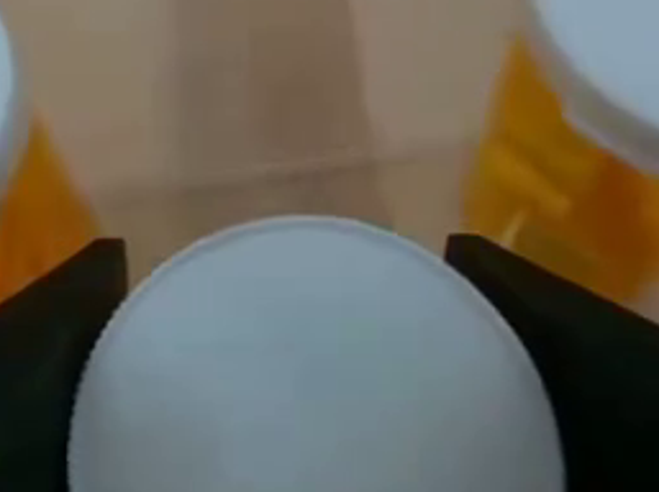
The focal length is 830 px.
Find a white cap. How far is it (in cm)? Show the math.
Position in the image: (319, 444)
Endpoints: (78, 401), (547, 401)
Size in pixels = 547 - 78 = 469 px
True size ~ 3.9 cm
Distance from the camera = focal length * true size / size in pixels = 830 * 3.9 / 469 = 6.9 cm
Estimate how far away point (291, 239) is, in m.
0.074
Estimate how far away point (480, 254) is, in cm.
9.7
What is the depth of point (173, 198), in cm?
16.5
